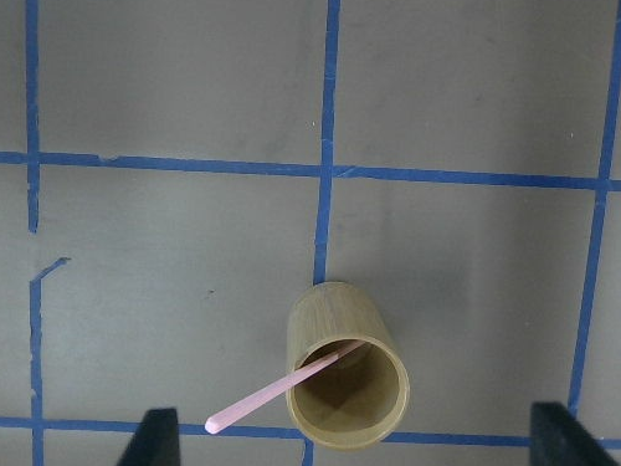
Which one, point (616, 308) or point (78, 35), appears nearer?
point (78, 35)

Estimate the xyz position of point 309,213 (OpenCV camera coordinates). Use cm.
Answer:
(-0.1, -1.7, 49.6)

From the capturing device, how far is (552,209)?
1.639 feet

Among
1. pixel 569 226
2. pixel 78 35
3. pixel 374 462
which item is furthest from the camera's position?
pixel 374 462

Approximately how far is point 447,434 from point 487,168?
0.24 m

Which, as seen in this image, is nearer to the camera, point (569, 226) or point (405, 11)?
point (405, 11)

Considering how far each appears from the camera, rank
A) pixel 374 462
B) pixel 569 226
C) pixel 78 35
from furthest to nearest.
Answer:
pixel 374 462, pixel 569 226, pixel 78 35

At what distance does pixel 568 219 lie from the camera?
0.50 meters

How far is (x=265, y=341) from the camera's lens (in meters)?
0.52

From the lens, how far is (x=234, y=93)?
475 mm

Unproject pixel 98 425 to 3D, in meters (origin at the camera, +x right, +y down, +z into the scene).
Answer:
(-0.192, 0.174, 0.529)

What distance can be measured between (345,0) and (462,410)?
37.4 cm

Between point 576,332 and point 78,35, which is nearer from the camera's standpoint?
point 78,35

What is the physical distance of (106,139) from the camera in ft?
1.57

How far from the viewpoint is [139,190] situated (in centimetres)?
48.9

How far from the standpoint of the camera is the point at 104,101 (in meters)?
0.47

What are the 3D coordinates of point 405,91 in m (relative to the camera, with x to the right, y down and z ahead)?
(0.079, -0.118, 0.478)

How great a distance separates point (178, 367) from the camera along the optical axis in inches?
20.47

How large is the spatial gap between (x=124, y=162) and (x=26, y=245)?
0.11 metres

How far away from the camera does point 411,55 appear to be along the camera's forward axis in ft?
1.55

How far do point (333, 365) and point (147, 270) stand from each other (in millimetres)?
180

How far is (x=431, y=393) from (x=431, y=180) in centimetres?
19.3

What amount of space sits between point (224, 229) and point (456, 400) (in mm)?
261
